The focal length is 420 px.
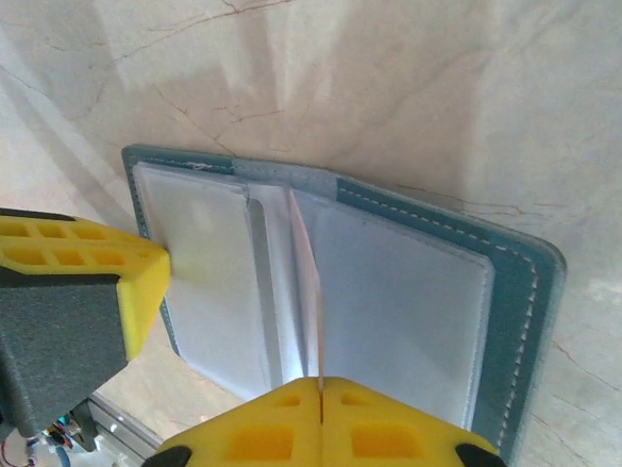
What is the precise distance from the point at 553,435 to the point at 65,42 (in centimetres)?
21.2

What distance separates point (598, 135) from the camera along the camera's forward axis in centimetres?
8.1

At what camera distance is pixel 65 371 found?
124mm

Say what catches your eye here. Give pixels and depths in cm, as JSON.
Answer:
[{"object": "thin pinkish credit card", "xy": [304, 273], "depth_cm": 12.8}]

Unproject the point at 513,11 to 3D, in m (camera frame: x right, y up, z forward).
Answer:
(0.039, 0.043, 0.081)

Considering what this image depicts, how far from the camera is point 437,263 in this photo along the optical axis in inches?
3.95

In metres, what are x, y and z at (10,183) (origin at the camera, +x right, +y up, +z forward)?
(-0.173, 0.029, 0.240)

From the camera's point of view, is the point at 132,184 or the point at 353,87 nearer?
the point at 353,87

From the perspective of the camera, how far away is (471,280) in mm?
98

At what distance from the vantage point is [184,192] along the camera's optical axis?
14.1 cm

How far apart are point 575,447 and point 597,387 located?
23mm

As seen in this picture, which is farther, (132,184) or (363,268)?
(132,184)

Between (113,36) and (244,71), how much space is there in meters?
0.06

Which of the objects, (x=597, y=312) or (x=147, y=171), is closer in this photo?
(x=597, y=312)

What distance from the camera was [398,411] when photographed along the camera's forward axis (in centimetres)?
7.2

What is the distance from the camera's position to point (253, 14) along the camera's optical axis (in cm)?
11.2

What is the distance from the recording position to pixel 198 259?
151mm
